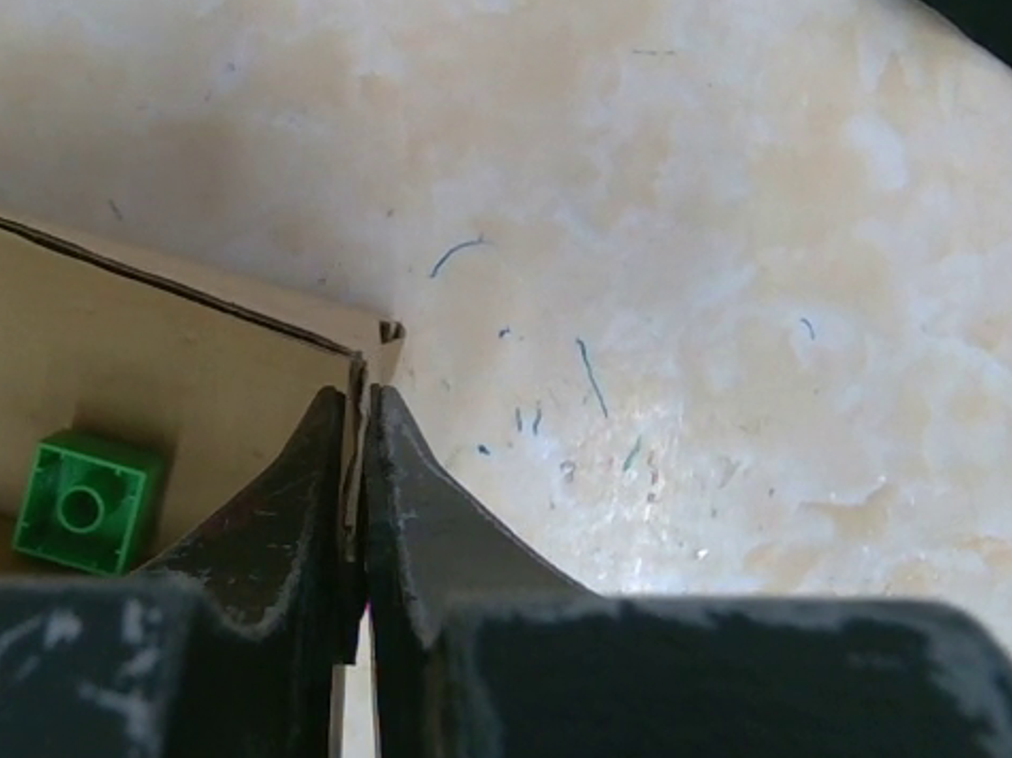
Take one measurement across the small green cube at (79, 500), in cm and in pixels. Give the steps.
Actual span ≈ 3.5 cm
Endpoints: (28, 486), (152, 520)
Span in pixels = √((152 - 28)² + (520 - 486)²) = 129 px
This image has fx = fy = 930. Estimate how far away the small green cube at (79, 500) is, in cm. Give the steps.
Distance = focal length × actual span / span in pixels = 930 × 3.5 / 129 = 25.2 cm
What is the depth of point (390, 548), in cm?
8.4
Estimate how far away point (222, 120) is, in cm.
28.2
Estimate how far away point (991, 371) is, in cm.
27.2
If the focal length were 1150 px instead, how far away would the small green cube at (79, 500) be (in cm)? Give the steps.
Distance = focal length × actual span / span in pixels = 1150 × 3.5 / 129 = 31.2 cm
